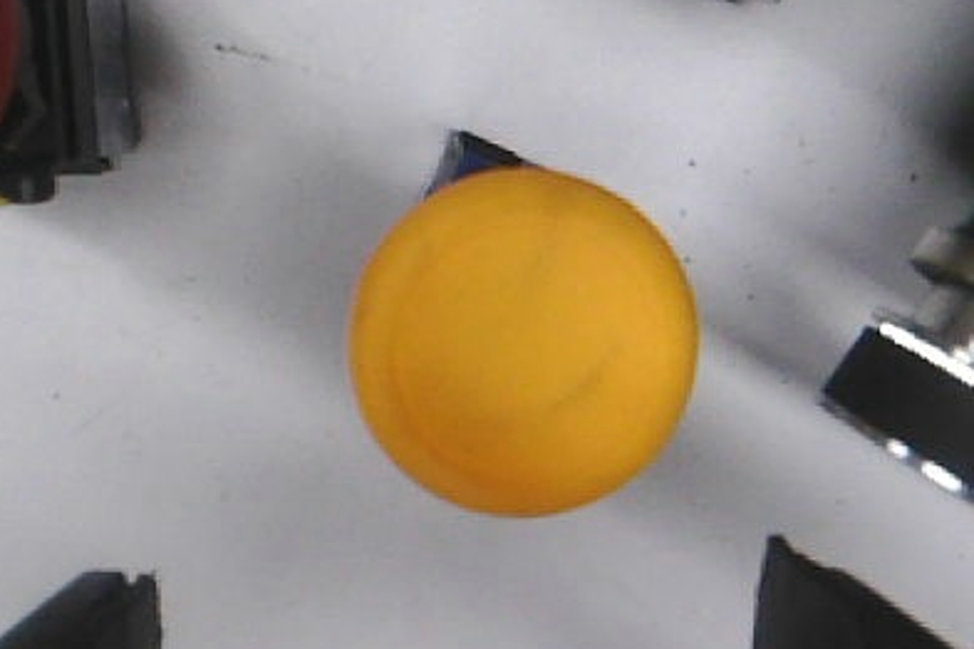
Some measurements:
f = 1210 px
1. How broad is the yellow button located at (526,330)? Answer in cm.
3.7
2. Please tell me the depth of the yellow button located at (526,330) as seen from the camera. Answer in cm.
12.8
